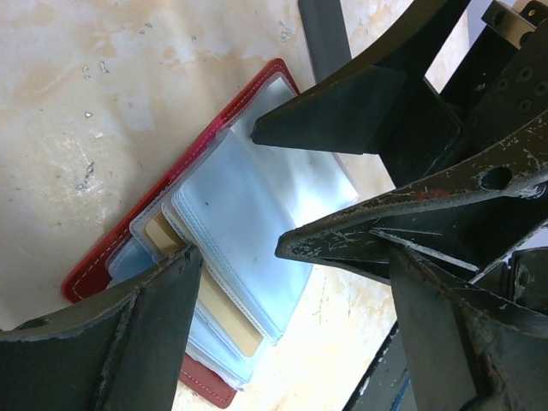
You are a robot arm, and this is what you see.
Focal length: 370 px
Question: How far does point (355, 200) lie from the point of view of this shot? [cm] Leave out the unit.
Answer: 26.5

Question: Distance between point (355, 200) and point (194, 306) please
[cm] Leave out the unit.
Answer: 15.7

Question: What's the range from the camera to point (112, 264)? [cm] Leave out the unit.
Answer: 14.3

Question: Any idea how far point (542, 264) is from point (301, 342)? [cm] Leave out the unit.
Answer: 29.2

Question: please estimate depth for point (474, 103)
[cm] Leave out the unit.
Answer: 16.7

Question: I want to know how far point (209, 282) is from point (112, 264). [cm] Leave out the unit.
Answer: 3.9

